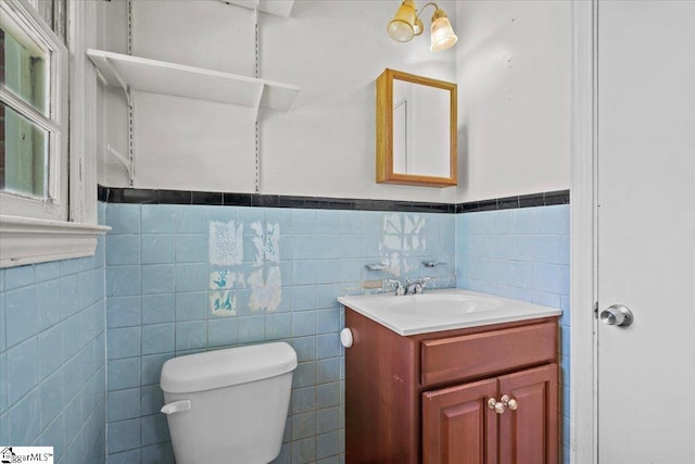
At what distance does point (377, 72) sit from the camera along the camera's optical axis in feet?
5.18

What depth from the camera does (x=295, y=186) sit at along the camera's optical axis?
142 centimetres

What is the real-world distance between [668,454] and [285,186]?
1.53m

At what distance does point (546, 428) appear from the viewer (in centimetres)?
118

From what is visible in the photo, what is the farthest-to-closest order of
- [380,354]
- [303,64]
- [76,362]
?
[303,64] > [380,354] > [76,362]

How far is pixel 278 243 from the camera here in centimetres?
137

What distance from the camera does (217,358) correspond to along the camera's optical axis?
1.15 meters

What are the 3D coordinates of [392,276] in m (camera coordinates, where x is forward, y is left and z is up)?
(1.58, -0.22, -0.22)

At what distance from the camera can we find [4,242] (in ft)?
1.84

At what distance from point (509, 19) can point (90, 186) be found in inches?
70.2

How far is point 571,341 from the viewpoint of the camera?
3.83 feet

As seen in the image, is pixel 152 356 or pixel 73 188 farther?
pixel 152 356

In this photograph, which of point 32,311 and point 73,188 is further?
point 73,188

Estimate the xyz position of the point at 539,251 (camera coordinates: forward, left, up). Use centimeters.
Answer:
(131, -78, -8)

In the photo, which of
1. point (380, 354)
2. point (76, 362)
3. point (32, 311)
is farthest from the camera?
point (380, 354)

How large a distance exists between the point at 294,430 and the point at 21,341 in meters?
1.07

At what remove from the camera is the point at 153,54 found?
1.23 meters

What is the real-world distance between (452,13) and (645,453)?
6.68 feet

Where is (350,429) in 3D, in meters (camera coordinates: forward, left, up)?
(1.42, -0.01, -0.87)

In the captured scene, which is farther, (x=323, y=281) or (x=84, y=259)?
(x=323, y=281)

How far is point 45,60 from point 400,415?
144 centimetres

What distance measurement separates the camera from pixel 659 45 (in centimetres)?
92

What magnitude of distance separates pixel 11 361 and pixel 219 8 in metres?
1.36
